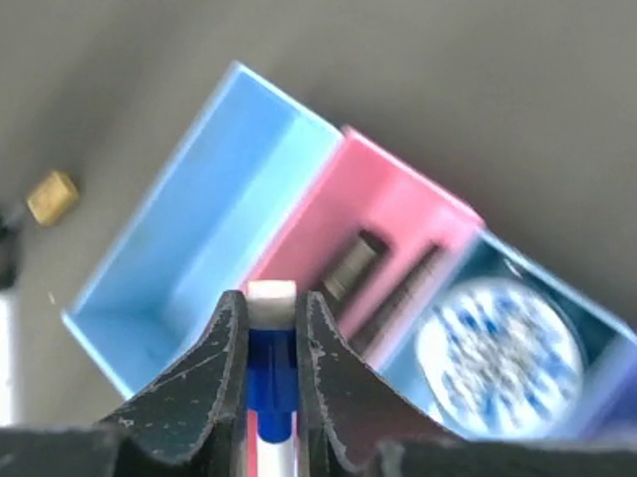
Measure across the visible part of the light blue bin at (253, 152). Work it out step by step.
Real size: about 18.1 cm
Edges: (103, 371), (290, 98)
Size in pixels = sqrt((290 - 103)^2 + (371 - 98)^2) = 331 px
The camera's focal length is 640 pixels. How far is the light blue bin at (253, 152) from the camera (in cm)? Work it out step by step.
Depth = focal length * real size / size in pixels = 640 * 18.1 / 331 = 35.0 cm
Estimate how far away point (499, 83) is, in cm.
34.3
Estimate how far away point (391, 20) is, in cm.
37.4
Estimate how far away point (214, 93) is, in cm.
41.7
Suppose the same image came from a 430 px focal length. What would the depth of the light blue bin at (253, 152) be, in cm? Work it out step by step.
Depth = focal length * real size / size in pixels = 430 * 18.1 / 331 = 23.5 cm
